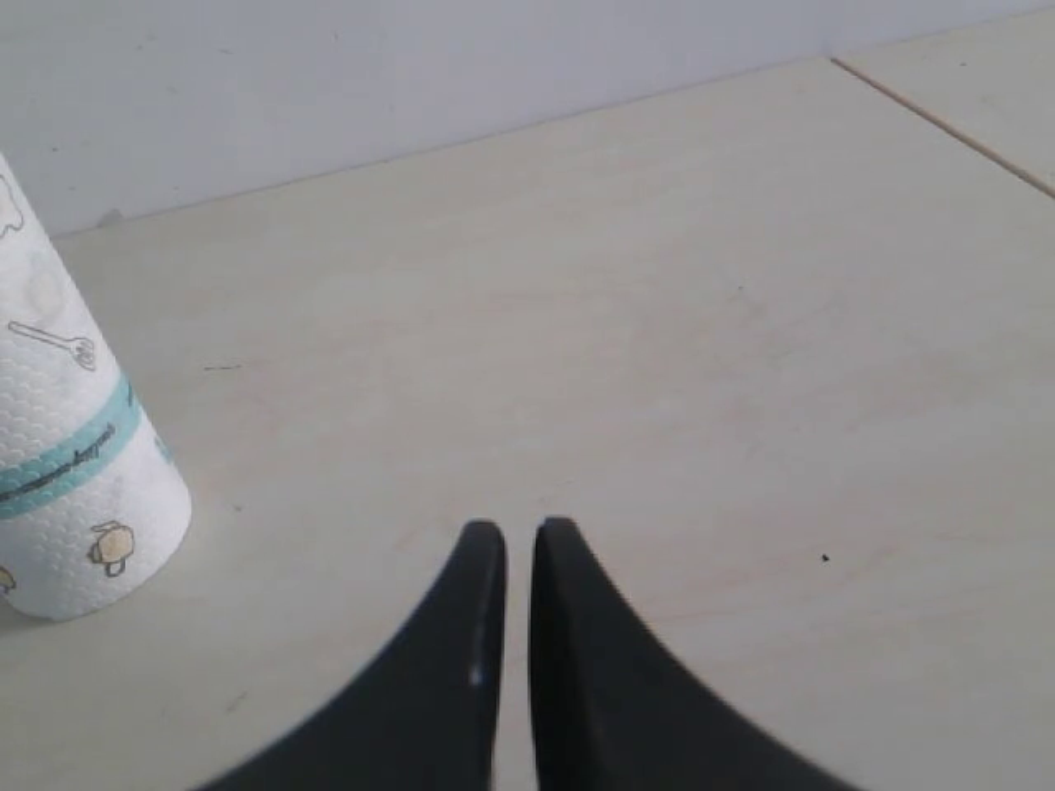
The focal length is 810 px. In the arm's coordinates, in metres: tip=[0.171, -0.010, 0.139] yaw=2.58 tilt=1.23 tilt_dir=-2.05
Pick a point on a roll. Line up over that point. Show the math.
Roll: pixel (66, 478)
Going straight down, the gripper lands: below the image
Error right in the image: about -0.196 m
Error up in the image: about 0.138 m
Image right, in the arm's axes = (cos(yaw), sin(yaw)) = (cos(2.58), sin(2.58)) = (-0.846, 0.533)
Image up, in the arm's axes = (-sin(yaw), cos(yaw)) = (-0.533, -0.846)
Move = error right * image right + error up * image up = -0.196 * (-0.846, 0.533) + 0.138 * (-0.533, -0.846) = (0.092, -0.221) m
Target = tip + move = (0.171, -0.010) + (0.092, -0.221) = (0.263, -0.231) m
Length of the move = sqrt(0.092^2 + (-0.221)^2) = 0.239 m
Already lined up (within 0.02 m)? 0.239 >= 0.02, so no
